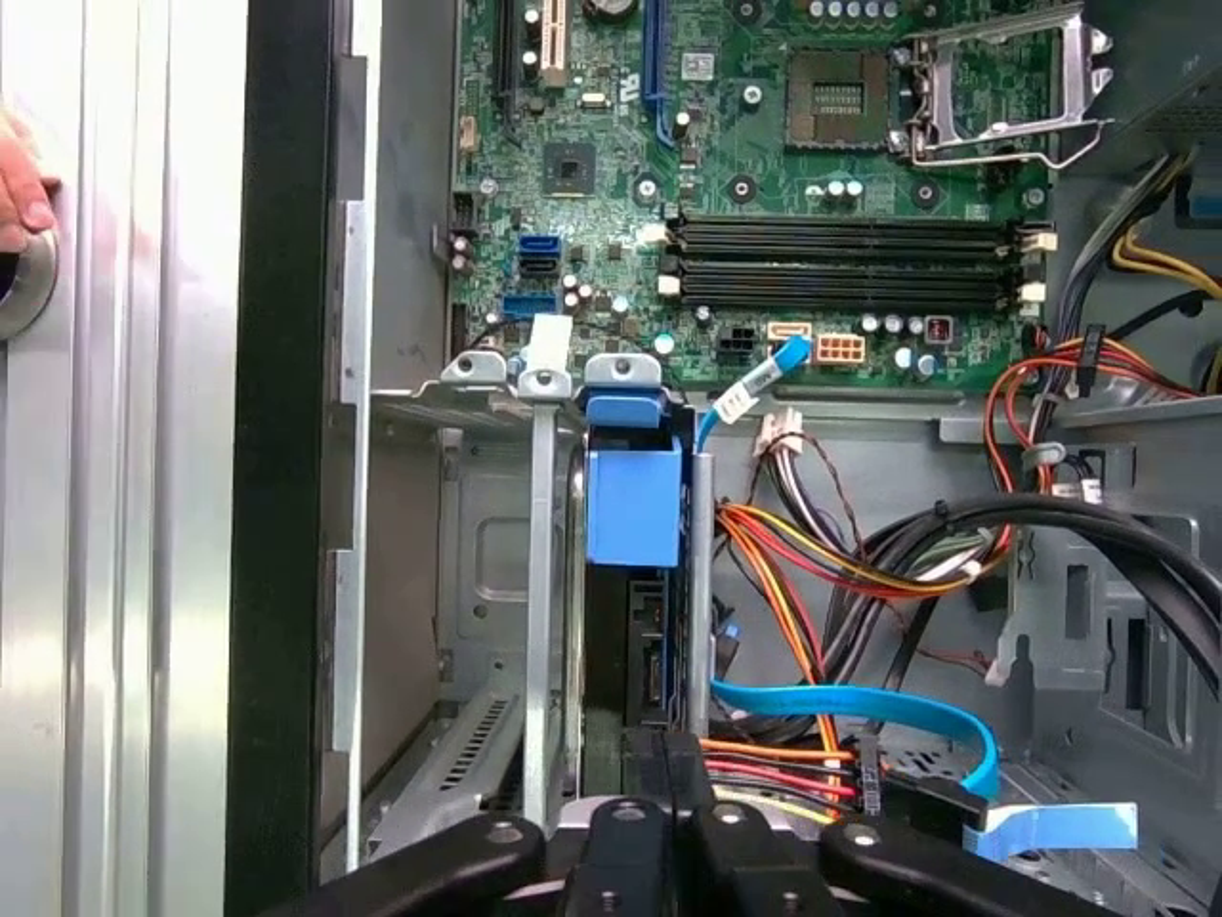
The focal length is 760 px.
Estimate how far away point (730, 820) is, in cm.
10.8
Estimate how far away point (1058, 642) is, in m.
0.26
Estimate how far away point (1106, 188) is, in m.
0.31
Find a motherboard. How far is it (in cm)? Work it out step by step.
Pixel: (684, 176)
Endpoints: (453, 195), (1047, 195)
Apparent span = 1047 - 453 = 594 px
Physical span ≈ 24.0 cm
Depth = focal length × physical span / apparent span = 760 × 24.0 / 594 = 30.7 cm
